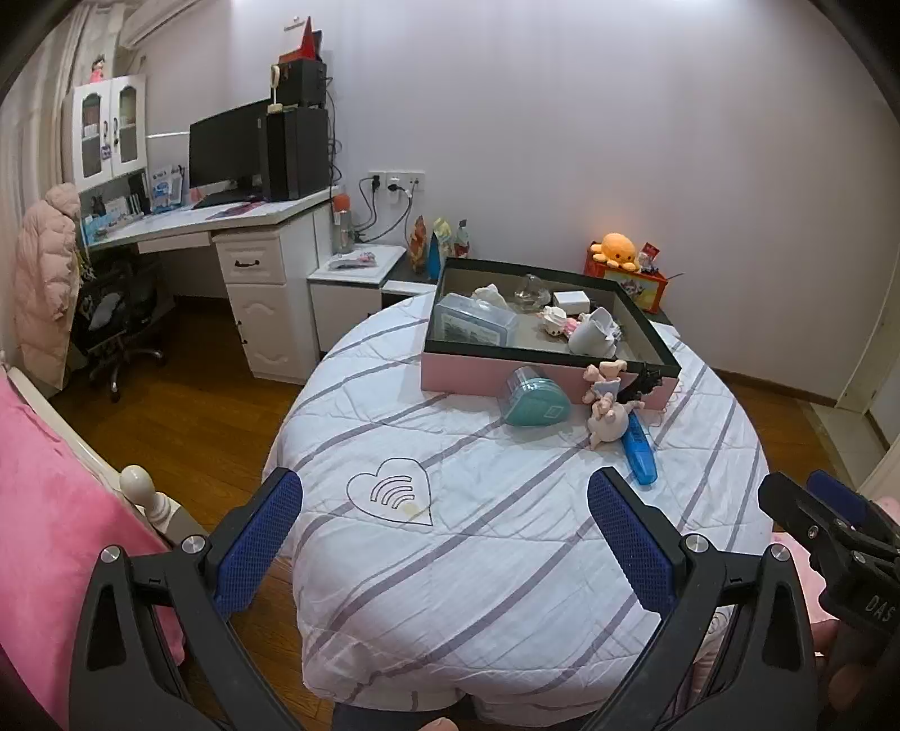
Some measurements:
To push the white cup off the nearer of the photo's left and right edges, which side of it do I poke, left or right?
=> left
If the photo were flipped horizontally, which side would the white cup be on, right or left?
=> left
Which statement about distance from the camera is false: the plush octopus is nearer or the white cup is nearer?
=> the plush octopus is nearer
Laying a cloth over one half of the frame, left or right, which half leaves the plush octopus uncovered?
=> left
